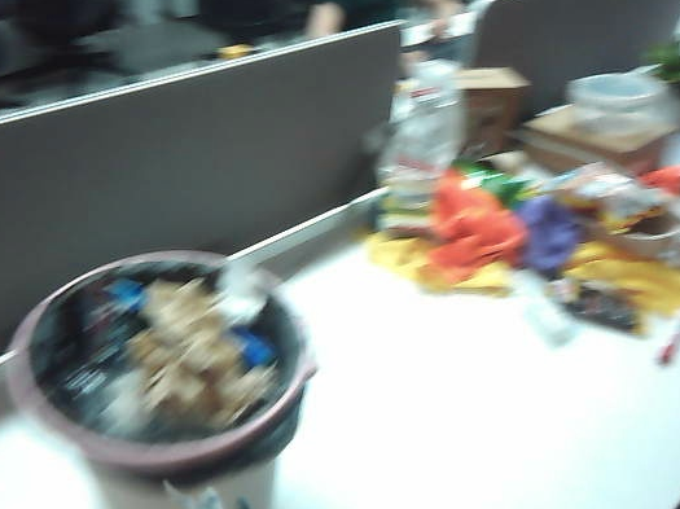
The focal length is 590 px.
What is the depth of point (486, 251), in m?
1.002
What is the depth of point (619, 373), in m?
0.852
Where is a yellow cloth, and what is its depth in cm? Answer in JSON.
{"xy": [656, 286], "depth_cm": 96.0}
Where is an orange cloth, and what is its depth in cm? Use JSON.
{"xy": [479, 232], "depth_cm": 99.5}
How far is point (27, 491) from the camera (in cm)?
68.6
